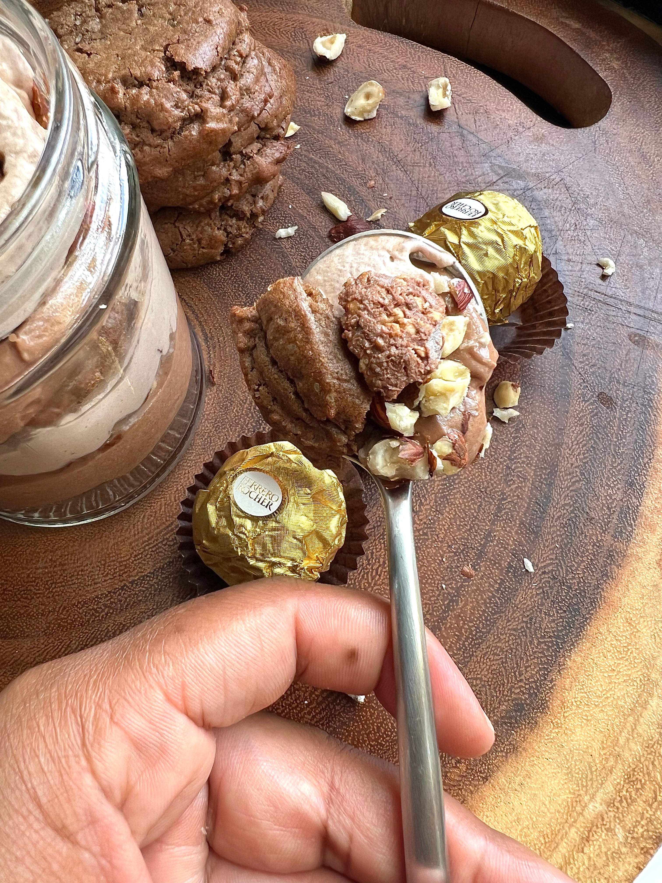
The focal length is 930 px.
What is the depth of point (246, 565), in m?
0.197
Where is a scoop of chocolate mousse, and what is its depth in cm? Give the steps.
Location: (372, 372)
Edge pixels: (234, 335), (483, 403)
Size in pixels = √((483 − 234)² + (403 − 335)²) = 258 px
Physical size ≈ 4.6 cm
Depth = focal length × physical size ÷ size in pixels = 930 × 4.6 ÷ 258 = 16.6 cm
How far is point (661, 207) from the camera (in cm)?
25.5
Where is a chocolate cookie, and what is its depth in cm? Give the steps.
Location: (282, 392)
Edge pixels: (230, 318), (329, 461)
Size in pixels = √((329 − 230)² + (461 − 318)²) = 174 px
Physical size ≈ 3.3 cm
Depth = focal length × physical size ÷ size in pixels = 930 × 3.3 ÷ 174 = 17.6 cm
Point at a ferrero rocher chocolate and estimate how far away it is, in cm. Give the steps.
Location: (269, 516)
Edge pixels: (193, 532), (343, 502)
Size in pixels = √((343 − 193)² + (532 − 502)²) = 153 px
Physical size ≈ 3.3 cm
Depth = focal length × physical size ÷ size in pixels = 930 × 3.3 ÷ 153 = 20.1 cm
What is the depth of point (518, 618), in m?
0.211
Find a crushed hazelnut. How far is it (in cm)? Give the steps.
Location: (398, 459)
Edge pixels: (368, 456), (428, 463)
Size in pixels = √((428 − 368)² + (463 − 456)²) = 60 px
Physical size ≈ 1.1 cm
Depth = focal length × physical size ÷ size in pixels = 930 × 1.1 ÷ 60 = 17.1 cm
